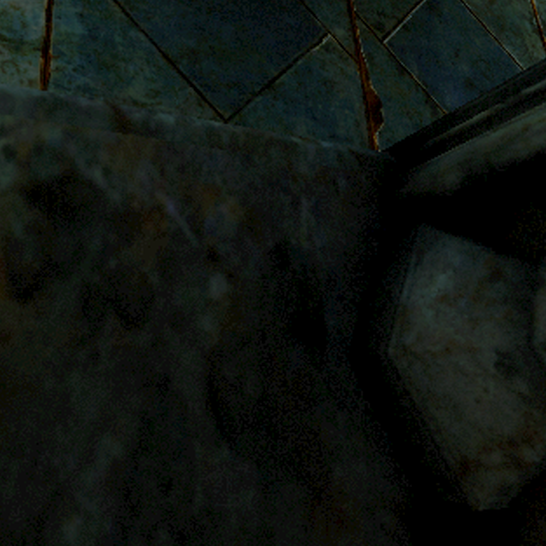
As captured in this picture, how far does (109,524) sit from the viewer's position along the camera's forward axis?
626 millimetres

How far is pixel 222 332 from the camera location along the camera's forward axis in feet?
2.45

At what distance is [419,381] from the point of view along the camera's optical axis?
2.53 ft

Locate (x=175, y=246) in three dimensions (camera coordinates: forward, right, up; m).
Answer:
(0.74, -0.13, 0.04)

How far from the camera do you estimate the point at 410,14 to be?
109 inches

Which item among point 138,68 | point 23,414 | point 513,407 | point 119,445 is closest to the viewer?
point 23,414

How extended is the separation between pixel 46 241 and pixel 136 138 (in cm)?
20

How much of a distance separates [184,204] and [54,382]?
29 cm

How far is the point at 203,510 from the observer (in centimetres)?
69

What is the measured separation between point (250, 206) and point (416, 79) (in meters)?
2.12

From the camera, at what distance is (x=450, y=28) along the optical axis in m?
2.89

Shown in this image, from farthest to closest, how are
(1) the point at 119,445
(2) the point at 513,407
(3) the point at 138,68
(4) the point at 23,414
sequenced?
(3) the point at 138,68, (2) the point at 513,407, (1) the point at 119,445, (4) the point at 23,414

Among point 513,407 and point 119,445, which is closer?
point 119,445

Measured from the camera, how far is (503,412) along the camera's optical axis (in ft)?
2.46

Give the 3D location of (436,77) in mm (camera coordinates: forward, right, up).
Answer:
(2731, 759, 941)

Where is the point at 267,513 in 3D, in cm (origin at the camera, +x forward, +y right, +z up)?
(73, -2, -28)

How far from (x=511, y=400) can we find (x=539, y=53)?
122 inches

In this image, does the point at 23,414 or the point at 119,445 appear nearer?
the point at 23,414

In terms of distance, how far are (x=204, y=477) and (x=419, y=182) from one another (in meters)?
0.51

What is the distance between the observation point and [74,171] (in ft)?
2.23

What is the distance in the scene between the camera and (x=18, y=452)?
0.59 metres

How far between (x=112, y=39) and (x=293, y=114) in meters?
0.77
